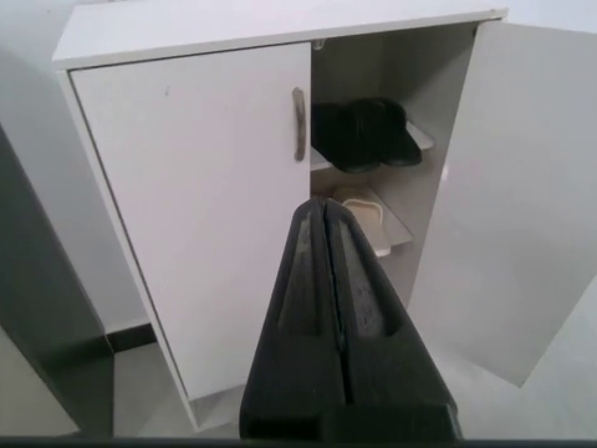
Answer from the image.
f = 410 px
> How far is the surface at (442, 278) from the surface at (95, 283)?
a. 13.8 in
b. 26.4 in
b
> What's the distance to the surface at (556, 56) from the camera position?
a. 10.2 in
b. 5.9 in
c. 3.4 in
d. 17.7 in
d
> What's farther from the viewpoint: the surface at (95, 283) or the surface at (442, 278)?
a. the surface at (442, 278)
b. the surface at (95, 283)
b
